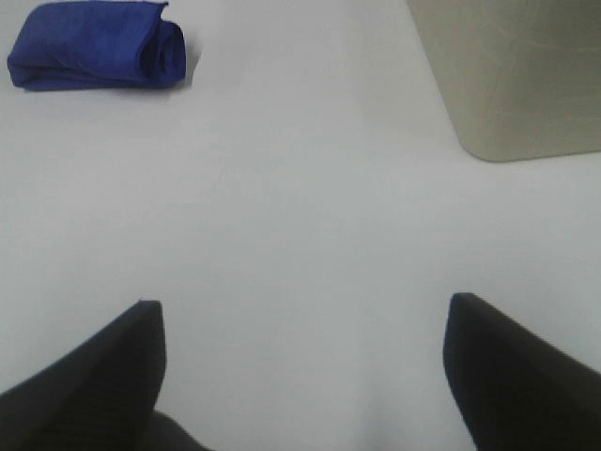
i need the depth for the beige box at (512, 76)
333 millimeters
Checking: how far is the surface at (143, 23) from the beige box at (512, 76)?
325 millimeters
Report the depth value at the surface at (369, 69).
499 millimeters
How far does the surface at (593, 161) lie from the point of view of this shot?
425 millimeters
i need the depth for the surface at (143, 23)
442 millimeters
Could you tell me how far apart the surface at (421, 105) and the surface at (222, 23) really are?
249 millimeters
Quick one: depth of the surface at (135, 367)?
101 millimeters
